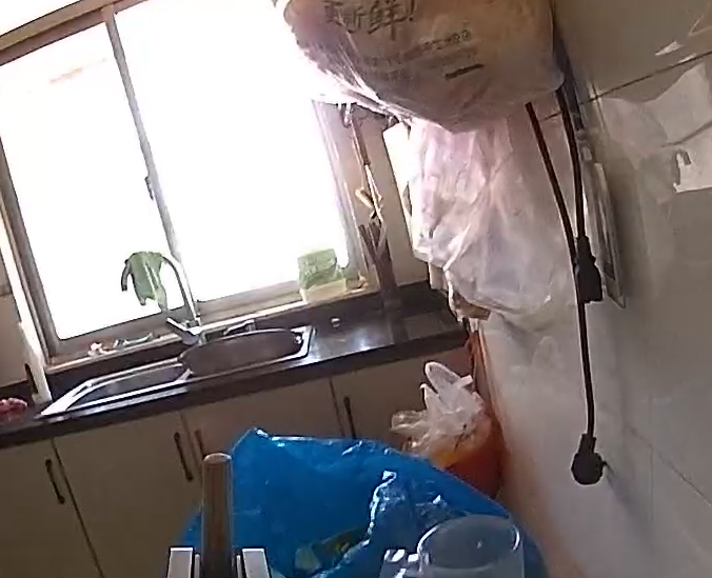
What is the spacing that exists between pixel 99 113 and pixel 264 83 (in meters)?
0.575

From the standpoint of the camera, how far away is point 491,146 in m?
0.663

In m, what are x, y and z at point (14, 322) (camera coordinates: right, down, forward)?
(-1.161, 0.090, 1.997)

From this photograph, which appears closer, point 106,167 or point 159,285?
point 159,285

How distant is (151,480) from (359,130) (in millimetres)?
1124

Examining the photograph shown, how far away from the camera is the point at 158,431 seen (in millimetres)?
1498

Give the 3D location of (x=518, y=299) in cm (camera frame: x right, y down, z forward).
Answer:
(16.7, 0.7, 65.1)

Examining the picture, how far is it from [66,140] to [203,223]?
58.1cm

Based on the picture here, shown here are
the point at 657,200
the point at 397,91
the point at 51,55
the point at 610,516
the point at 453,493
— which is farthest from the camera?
the point at 51,55

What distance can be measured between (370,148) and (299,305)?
0.561 meters

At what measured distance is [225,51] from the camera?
6.655 feet

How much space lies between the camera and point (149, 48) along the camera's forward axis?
6.648 feet

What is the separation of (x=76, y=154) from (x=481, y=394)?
1.573m

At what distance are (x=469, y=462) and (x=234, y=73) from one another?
144.2 centimetres

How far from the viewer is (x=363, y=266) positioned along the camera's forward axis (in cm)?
205.1

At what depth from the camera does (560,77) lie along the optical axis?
0.505 metres

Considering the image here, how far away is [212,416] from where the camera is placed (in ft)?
4.920

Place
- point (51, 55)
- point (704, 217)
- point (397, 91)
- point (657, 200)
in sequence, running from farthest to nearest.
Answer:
point (51, 55) > point (397, 91) > point (657, 200) > point (704, 217)

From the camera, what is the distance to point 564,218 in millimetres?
611

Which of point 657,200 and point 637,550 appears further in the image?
point 637,550

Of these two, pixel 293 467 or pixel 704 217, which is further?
pixel 293 467

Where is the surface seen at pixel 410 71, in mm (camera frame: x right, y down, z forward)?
(51, -179, 512)

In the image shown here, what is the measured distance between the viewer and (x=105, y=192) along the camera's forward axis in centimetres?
208.2
